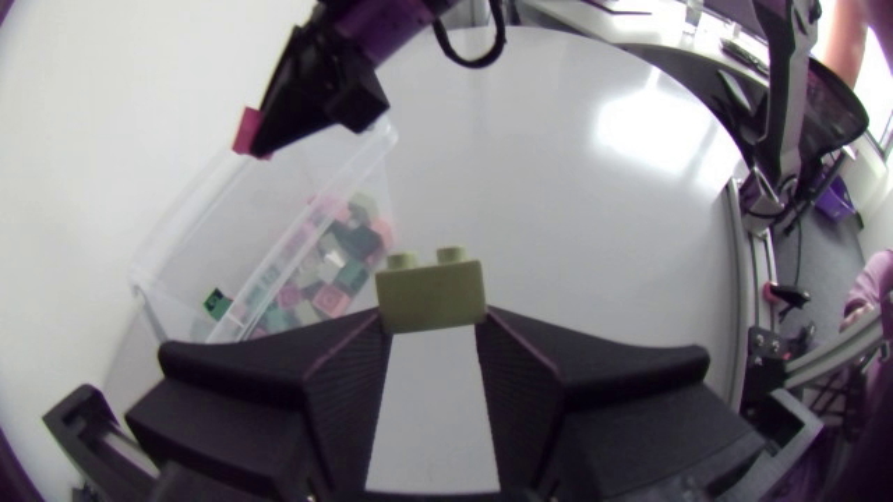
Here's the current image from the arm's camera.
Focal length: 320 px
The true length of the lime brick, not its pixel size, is 3.3 cm.
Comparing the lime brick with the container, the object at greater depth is the container.
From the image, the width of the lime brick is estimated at 2.1 cm.
